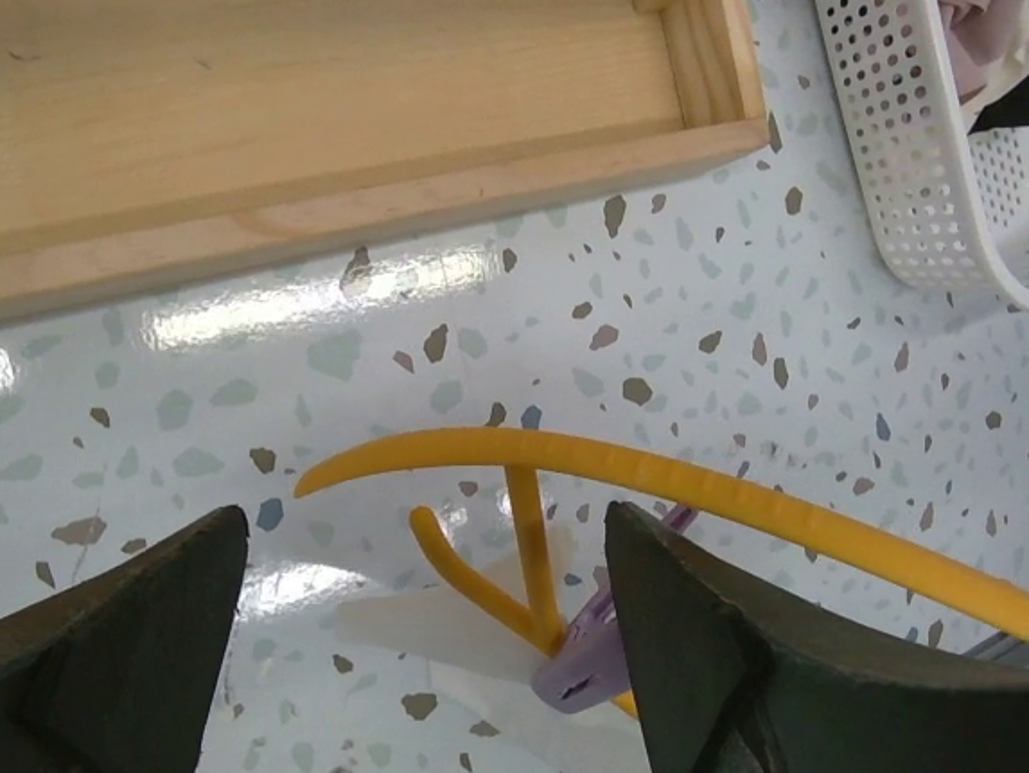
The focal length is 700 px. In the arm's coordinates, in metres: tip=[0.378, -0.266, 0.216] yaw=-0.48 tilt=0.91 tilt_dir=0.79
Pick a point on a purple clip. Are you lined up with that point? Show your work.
Purple clip: at (588, 673)
Where the gripper would land if it went straight down: (292, 452)
Gap right in the picture ≈ 0.039 m
Gap up in the picture ≈ -0.037 m
Picture right, in the arm's axes = (cos(yaw), sin(yaw)) = (cos(-0.48), sin(-0.48)) = (0.887, -0.462)
Picture up, in the arm's axes = (-sin(yaw), cos(yaw)) = (0.462, 0.887)
Move = gap right × picture right + gap up × picture up = 0.039 × (0.887, -0.462) + (-0.037) × (0.462, 0.887) = (0.017, -0.051) m
New position = tip + move = (0.378, -0.266) + (0.017, -0.051) = (0.395, -0.317) m
Length of the move = √(0.017² + (-0.051)²) = 0.054 m
Lined up (within 0.02 m)? 0.054 ≥ 0.02, so no
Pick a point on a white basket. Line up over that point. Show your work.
White basket: at (947, 195)
Where the gripper would land if it went straight down: (292, 452)
Gap right in the picture ≈ 0.366 m
Gap up in the picture ≈ 0.149 m
Picture right, in the arm's axes = (cos(yaw), sin(yaw)) = (cos(-0.48), sin(-0.48)) = (0.887, -0.462)
Picture up, in the arm's axes = (-sin(yaw), cos(yaw)) = (0.462, 0.887)
Move = gap right × picture right + gap up × picture up = 0.366 × (0.887, -0.462) + 0.149 × (0.462, 0.887) = (0.393, -0.037) m
New position = tip + move = (0.378, -0.266) + (0.393, -0.037) = (0.771, -0.303) m
Length of the move = √(0.393² + (-0.037)²) = 0.395 m
Lined up already (within 0.02 m)? 0.395 ≥ 0.02, so no
